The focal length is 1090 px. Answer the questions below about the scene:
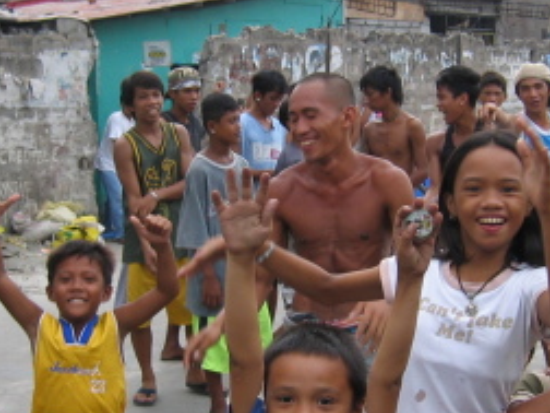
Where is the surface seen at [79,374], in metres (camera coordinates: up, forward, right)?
(-0.54, 3.52, -0.63)

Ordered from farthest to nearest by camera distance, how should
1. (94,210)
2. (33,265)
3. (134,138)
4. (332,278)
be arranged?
(94,210)
(33,265)
(134,138)
(332,278)

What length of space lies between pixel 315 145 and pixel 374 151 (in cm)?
300

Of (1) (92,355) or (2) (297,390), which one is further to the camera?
(1) (92,355)

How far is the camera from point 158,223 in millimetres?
3236

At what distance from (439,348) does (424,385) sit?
105mm

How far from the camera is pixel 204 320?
6.54m

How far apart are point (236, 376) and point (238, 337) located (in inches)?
3.4

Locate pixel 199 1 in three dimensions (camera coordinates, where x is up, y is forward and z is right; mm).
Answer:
(3570, 19197, -1310)

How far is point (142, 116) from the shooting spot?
6777 millimetres

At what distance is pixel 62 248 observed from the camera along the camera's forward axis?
361cm

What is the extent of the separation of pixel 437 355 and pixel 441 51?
1677 cm

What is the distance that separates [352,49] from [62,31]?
20.3ft

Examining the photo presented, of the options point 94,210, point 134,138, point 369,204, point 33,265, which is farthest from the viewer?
point 94,210

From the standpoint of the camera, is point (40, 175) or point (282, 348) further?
point (40, 175)

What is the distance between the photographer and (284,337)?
2.34 m

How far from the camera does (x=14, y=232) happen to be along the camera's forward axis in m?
11.7

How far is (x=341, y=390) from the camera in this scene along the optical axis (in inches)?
88.9

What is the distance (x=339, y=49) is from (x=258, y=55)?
195 cm

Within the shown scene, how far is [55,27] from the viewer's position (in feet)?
40.0

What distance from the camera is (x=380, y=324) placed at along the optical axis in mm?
3119

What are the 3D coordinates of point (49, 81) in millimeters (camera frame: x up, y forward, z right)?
(1347, 11952, -2451)
